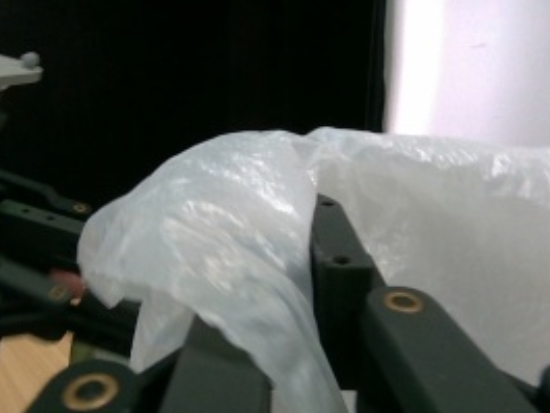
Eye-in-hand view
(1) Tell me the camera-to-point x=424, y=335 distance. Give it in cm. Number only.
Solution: 6.3
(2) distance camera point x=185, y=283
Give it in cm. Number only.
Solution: 7.5
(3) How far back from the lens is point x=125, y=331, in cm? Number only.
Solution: 15.9
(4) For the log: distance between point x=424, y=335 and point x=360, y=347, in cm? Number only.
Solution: 1.7
